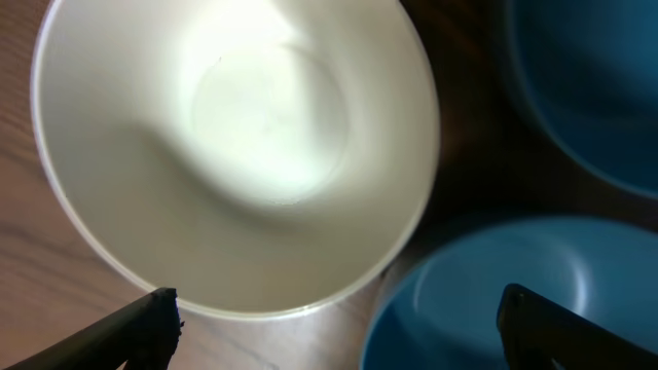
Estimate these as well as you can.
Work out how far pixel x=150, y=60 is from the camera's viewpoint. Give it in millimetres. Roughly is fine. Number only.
183

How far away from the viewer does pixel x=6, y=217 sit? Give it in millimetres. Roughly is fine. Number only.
228

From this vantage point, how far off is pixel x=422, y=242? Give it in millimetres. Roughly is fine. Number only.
202

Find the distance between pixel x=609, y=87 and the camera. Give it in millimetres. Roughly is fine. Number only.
182

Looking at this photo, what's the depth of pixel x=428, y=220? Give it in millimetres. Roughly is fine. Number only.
209

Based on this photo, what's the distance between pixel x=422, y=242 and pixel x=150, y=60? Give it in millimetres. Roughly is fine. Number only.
187

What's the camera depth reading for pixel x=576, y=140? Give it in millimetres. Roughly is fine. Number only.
184

